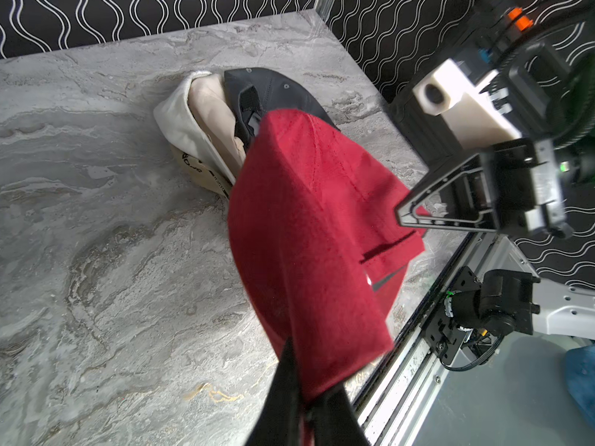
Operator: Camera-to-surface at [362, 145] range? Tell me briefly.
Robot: 56.6cm or so.
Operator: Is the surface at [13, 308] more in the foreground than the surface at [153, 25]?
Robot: Yes.
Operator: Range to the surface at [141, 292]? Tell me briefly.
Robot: Looks like 34.6cm.
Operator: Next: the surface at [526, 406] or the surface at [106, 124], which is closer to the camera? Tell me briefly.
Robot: Looks like the surface at [106, 124].
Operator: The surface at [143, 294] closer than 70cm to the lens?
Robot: Yes.
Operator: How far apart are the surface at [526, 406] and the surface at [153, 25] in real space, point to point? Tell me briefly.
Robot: 100.0cm or so.
